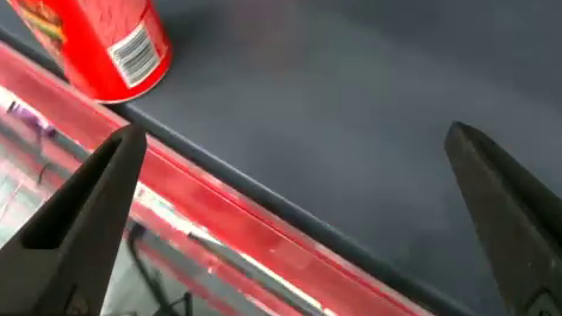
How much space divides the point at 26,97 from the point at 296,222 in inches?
7.92

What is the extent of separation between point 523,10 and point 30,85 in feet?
1.094

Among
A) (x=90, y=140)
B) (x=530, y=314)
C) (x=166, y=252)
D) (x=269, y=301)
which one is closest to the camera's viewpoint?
(x=530, y=314)

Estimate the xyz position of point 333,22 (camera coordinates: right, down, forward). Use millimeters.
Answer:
(35, -91, 261)

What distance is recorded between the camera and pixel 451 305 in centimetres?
17.9

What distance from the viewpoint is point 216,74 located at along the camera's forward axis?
0.239m

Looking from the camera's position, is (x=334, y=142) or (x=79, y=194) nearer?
(x=79, y=194)

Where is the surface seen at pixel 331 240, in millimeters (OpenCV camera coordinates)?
(24, 40, 194)

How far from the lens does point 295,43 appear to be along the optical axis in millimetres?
252

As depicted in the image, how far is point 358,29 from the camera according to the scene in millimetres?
258

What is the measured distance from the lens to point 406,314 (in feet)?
0.592

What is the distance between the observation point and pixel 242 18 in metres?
0.262

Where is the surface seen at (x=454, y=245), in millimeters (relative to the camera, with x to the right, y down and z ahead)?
(83, 42, 192)

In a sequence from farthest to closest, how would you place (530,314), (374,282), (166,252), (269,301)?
1. (166,252)
2. (269,301)
3. (374,282)
4. (530,314)

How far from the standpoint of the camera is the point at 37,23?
0.175 meters

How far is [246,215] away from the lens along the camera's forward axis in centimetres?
20.1

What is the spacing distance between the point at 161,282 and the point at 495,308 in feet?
3.457

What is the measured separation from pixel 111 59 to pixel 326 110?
0.121 meters

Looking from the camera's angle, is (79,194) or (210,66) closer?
(79,194)

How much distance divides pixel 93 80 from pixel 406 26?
197 millimetres

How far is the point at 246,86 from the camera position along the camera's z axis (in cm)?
23.5

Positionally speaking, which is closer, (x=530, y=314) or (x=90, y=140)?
(x=530, y=314)

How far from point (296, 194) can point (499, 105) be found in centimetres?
13.1
